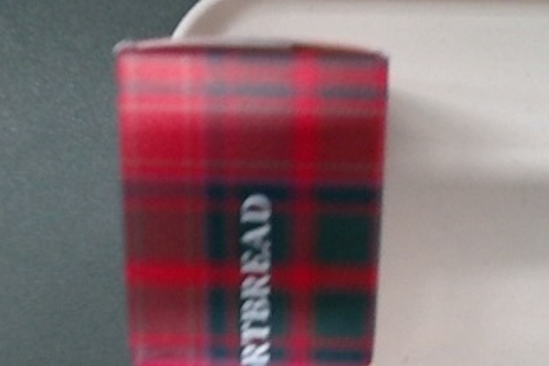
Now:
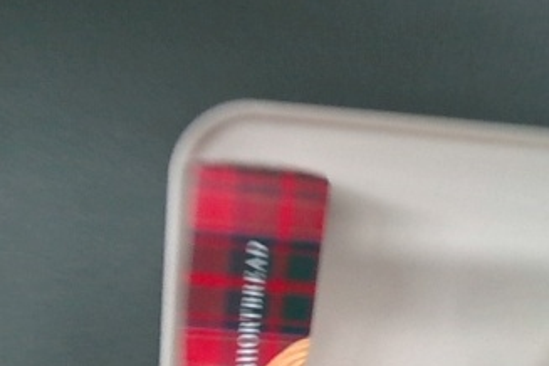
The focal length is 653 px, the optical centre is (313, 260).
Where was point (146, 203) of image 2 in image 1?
hidden
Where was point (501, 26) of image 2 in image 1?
out of view
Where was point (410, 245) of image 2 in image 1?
[518, 171]
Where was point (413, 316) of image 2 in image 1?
[527, 273]
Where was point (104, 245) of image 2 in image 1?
[77, 201]
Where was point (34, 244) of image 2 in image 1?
out of view
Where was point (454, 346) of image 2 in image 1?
out of view
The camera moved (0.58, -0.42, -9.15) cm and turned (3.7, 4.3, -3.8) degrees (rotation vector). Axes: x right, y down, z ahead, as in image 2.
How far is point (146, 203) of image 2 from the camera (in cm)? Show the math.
Match in image 1: hidden, so can't triangulate
Depth ≈ 28.5 cm
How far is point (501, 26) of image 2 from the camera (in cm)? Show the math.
Match in image 1: out of view, so can't triangulate
Depth ≈ 29.9 cm
